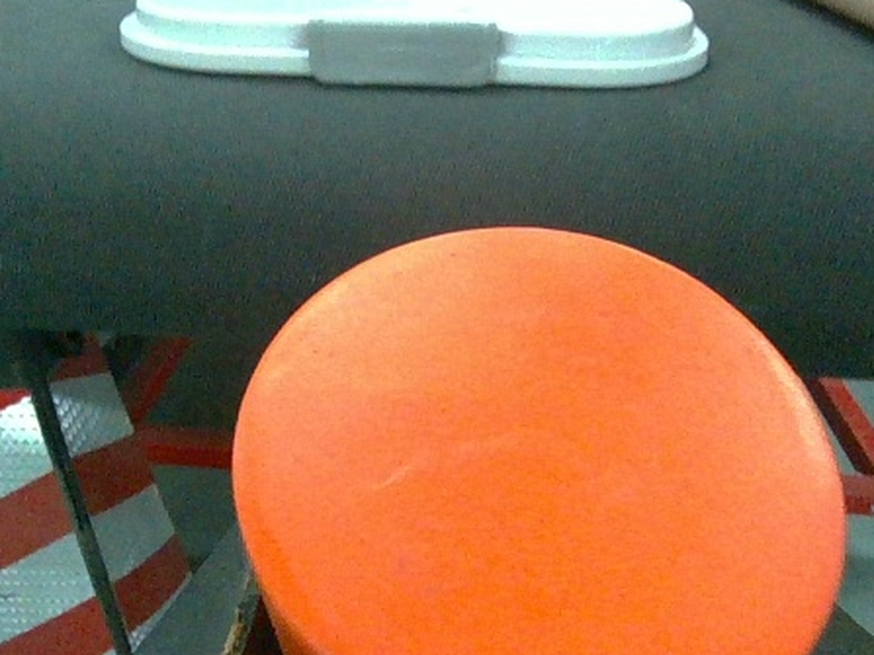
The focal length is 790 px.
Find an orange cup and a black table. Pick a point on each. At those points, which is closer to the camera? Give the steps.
Orange cup: pixel (536, 483), depth ~ 5.9 cm
Black table: pixel (8, 182), depth ~ 23.7 cm
Depths: 5.9 < 23.7
Closer to the camera: orange cup
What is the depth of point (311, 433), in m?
0.062
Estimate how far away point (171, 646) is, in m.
0.069
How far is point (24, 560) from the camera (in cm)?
63.1
